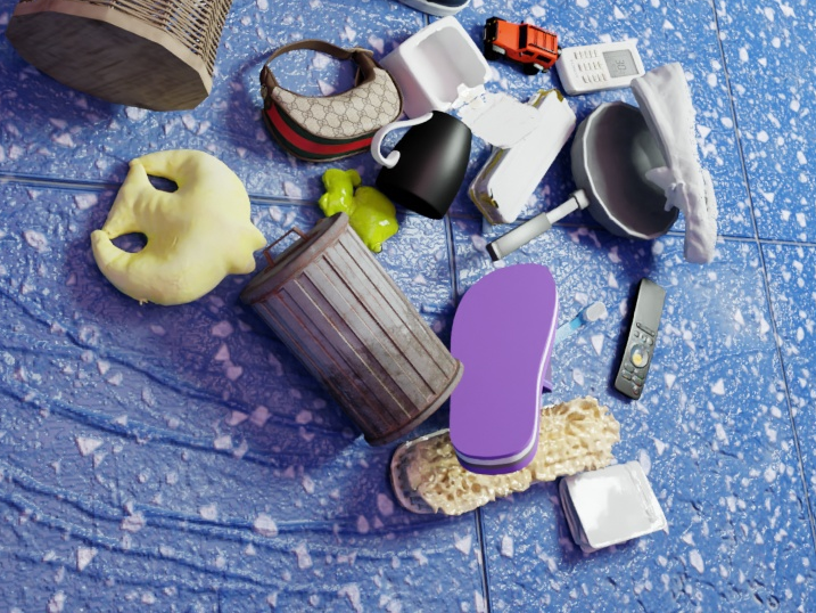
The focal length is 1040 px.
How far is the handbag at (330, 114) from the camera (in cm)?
113.1
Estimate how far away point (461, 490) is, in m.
1.070
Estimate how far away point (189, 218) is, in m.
0.965
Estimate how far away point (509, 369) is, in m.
1.039
